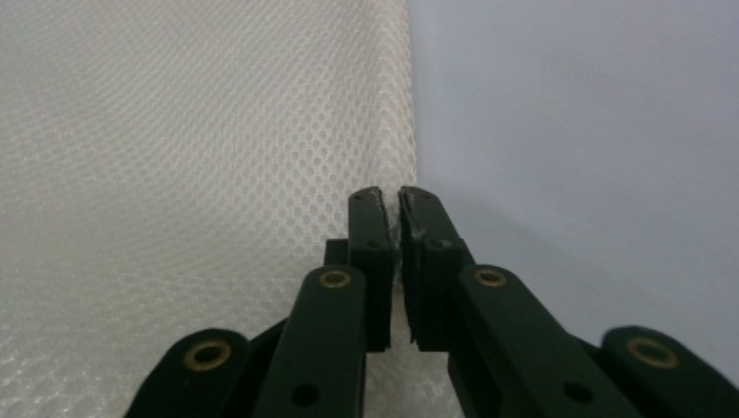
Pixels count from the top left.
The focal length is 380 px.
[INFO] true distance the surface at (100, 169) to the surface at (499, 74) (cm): 17.3
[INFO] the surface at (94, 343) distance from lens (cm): 11.6
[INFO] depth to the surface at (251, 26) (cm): 17.8
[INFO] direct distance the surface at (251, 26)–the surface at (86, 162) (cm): 9.7
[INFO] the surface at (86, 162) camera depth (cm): 16.9
